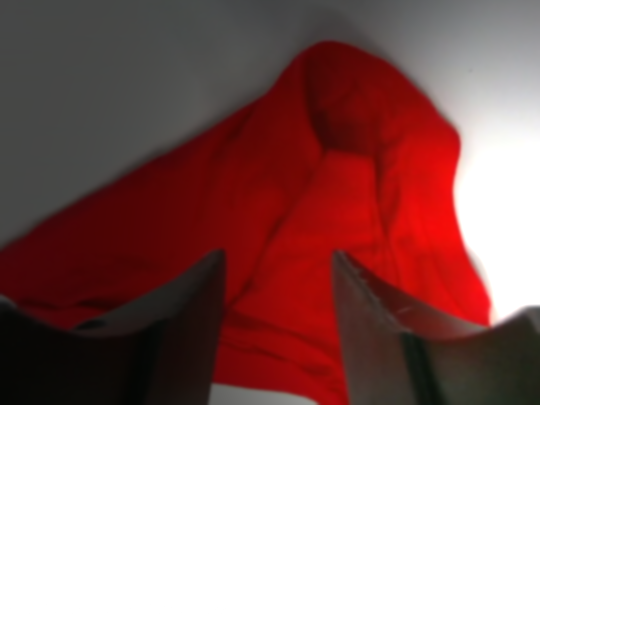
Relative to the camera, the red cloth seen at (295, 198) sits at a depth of twenty-six centimetres.
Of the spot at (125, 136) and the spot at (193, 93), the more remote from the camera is the spot at (125, 136).
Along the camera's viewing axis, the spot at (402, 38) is twenty centimetres out.
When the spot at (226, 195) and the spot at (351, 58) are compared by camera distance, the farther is the spot at (226, 195).
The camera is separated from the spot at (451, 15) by nineteen centimetres.
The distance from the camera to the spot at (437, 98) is twenty-one centimetres.
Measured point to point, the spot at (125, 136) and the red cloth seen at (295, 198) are sixteen centimetres apart.
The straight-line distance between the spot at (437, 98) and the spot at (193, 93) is sixteen centimetres.
